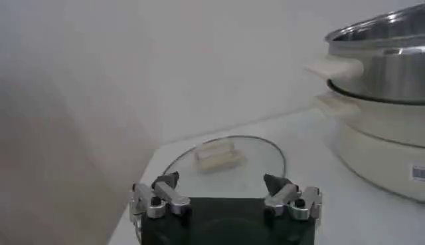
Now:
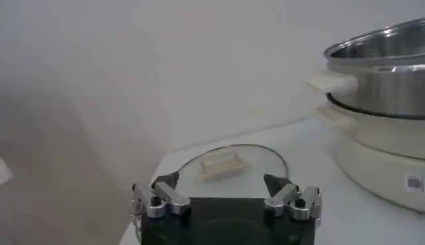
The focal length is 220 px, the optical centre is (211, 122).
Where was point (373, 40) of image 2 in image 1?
[377, 25]
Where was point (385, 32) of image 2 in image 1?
[389, 18]
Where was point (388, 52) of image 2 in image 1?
[391, 38]
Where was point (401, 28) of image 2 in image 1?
[406, 13]
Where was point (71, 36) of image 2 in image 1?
[58, 21]
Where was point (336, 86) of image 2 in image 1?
[340, 70]
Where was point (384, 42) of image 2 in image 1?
[389, 28]
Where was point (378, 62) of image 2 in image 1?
[385, 44]
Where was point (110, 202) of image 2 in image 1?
[103, 196]
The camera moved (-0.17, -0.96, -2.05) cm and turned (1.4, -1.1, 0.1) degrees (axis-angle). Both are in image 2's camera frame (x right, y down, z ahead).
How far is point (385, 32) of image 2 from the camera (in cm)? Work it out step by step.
Same point in image 1: (389, 18)
Lens distortion: small
With the camera's turn undone = (389, 18) rotated by (-1.4, 1.1, -0.1) degrees = (394, 23)
Disparity in x = 394 − 385 = 9 px, too small to triangulate
Depth by eye ≈ 41.3 cm
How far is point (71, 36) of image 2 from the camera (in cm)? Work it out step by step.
Same point in image 1: (58, 21)
Lens distortion: small
With the camera's turn undone = (58, 21) rotated by (-1.4, 1.1, -0.1) degrees = (66, 29)
Disparity in y = 29 − 36 = -7 px, too small to triangulate
Depth by eye ≈ 60.8 cm
